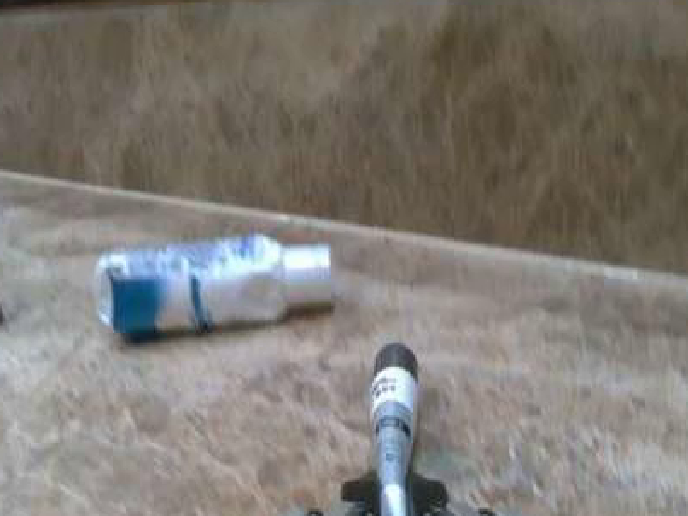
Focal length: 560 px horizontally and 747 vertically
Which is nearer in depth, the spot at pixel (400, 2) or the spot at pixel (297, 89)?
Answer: Closer: the spot at pixel (400, 2)
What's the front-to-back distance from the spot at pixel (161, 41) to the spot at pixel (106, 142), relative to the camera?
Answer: 74 millimetres.
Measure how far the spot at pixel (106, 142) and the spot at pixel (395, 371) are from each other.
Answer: Looks like 404 millimetres.
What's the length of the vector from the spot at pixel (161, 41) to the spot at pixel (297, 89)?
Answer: ~132 millimetres
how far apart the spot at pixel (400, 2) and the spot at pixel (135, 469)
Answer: About 250 millimetres.
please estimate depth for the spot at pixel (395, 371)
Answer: Estimated at 236 millimetres.
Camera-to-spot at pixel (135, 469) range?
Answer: Around 260 millimetres.
